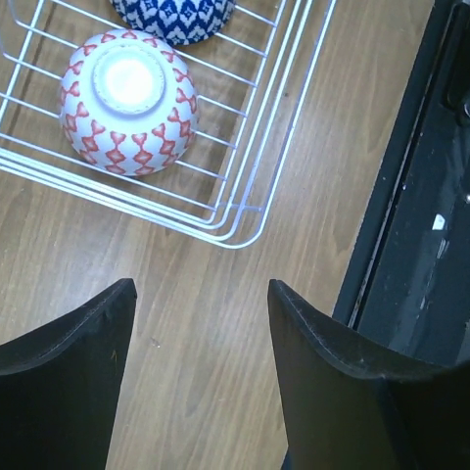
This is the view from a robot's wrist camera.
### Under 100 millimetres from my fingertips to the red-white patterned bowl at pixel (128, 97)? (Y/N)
N

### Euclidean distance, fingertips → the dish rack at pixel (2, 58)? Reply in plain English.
Estimated at 310 millimetres.

